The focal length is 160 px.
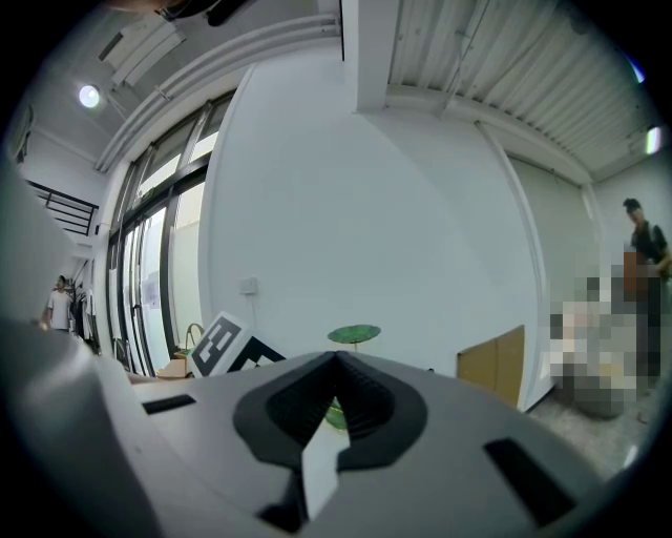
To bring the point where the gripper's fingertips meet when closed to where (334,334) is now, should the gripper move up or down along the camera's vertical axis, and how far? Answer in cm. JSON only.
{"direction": "down", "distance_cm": 16.5}

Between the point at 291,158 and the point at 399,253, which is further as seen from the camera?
the point at 291,158

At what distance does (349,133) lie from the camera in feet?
2.793

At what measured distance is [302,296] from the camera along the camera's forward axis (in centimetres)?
77.1

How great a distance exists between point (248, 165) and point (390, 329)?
1.327 meters

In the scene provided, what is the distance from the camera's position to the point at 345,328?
57.2 cm

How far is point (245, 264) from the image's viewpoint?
0.803 metres

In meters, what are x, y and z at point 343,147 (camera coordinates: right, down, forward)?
(0.038, -0.768, 0.841)

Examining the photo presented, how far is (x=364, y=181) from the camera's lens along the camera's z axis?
811mm

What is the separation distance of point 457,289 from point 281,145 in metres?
1.395

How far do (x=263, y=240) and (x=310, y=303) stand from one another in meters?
0.429

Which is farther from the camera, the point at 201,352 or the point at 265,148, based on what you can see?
the point at 265,148

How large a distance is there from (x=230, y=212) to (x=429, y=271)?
120.1cm

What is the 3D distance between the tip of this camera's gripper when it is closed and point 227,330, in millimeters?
93

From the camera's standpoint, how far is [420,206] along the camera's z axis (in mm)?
784

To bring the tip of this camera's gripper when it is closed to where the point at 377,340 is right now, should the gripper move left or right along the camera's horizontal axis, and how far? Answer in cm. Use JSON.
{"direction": "right", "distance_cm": 20.3}

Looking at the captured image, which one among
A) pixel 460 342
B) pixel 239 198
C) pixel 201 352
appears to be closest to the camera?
pixel 201 352

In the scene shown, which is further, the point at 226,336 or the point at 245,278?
the point at 245,278

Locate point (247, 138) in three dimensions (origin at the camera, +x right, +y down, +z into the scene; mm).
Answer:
(-691, -1014, 900)

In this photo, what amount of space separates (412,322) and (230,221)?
117.4 centimetres

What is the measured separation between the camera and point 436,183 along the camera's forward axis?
2.601 feet

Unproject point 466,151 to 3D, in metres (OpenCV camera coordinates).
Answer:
(0.961, -0.886, 0.813)

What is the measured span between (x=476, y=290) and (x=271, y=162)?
146.1 cm

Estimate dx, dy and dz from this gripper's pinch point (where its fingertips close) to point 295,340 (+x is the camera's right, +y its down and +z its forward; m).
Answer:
(-0.207, 0.305, 0.646)

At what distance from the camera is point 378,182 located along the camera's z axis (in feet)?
2.649

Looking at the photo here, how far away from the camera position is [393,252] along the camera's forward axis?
76.8 centimetres

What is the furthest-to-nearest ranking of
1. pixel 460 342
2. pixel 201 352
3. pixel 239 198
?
pixel 239 198
pixel 460 342
pixel 201 352
